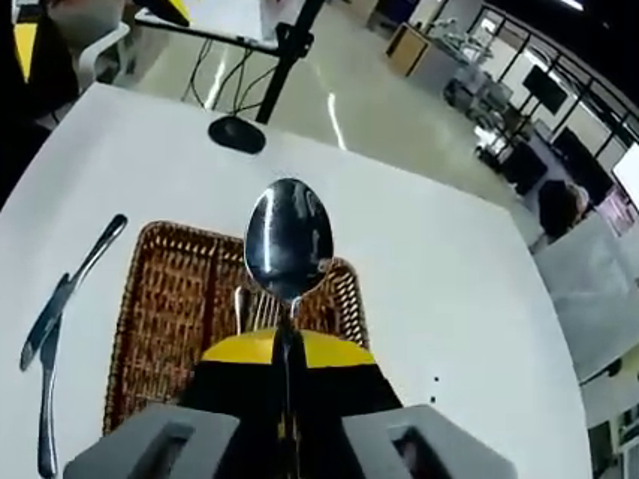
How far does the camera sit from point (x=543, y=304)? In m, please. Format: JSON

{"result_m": 0.694}

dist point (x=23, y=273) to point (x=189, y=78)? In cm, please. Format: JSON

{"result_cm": 225.8}

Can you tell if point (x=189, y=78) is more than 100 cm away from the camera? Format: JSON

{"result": true}

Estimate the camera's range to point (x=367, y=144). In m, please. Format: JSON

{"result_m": 2.577}

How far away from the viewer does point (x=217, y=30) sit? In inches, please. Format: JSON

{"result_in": 17.1}

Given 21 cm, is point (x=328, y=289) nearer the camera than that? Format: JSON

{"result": false}

